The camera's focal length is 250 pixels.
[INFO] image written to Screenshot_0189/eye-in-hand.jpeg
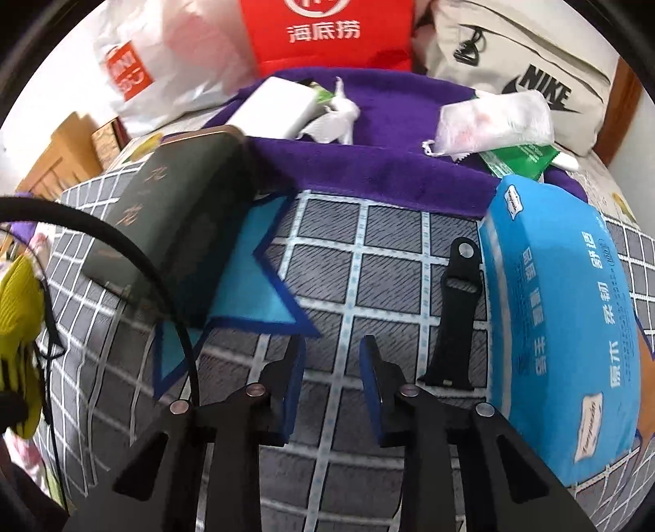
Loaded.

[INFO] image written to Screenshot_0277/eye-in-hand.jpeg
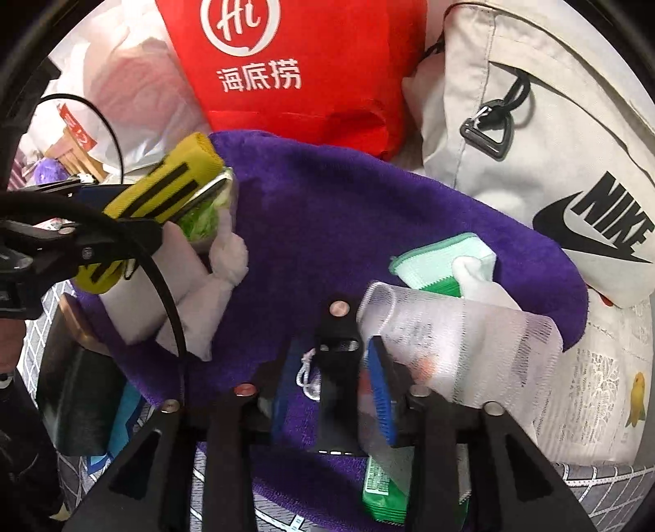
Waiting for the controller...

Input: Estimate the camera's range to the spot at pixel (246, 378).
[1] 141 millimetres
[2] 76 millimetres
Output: 1
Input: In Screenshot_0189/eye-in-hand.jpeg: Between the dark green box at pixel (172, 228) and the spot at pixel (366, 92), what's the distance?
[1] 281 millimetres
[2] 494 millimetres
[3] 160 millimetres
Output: 1
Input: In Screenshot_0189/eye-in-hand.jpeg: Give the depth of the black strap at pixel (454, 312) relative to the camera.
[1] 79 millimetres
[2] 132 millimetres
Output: 2
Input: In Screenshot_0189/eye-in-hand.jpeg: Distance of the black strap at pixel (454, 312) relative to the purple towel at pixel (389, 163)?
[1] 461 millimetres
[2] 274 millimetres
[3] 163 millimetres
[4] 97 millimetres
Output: 4
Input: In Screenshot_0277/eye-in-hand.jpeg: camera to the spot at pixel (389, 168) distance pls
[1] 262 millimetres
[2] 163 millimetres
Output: 2
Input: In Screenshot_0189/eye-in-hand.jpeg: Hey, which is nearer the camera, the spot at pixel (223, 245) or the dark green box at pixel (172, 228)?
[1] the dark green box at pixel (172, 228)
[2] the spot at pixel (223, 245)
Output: 1
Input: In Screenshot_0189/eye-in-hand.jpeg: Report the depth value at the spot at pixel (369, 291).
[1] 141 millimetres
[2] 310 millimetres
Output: 1
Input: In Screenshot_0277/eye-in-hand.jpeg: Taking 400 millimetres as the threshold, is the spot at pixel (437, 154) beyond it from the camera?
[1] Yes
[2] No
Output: 2
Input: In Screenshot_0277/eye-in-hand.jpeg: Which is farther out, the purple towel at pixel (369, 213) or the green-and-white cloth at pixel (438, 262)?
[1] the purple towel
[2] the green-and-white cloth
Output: 1
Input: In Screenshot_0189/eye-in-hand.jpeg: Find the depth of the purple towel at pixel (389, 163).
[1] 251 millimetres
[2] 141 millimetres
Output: 2
